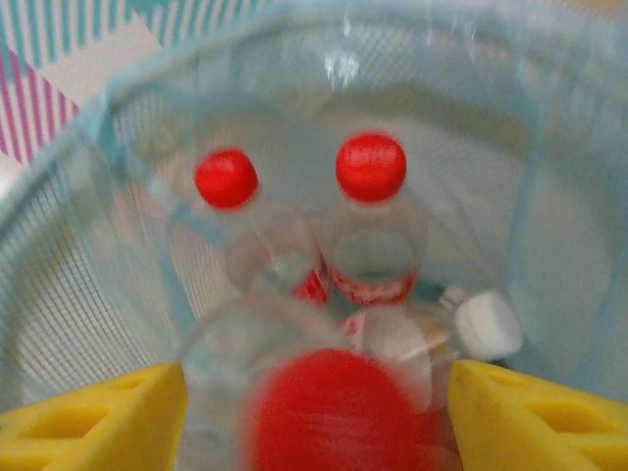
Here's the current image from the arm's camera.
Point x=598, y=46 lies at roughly 4.3 in from the camera.
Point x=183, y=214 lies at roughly 8.3 in from the camera.
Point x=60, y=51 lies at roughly 10.3 in from the camera.
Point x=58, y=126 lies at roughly 12.4 in from the camera.
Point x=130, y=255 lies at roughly 7.6 in from the camera.
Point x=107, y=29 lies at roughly 10.1 in from the camera.
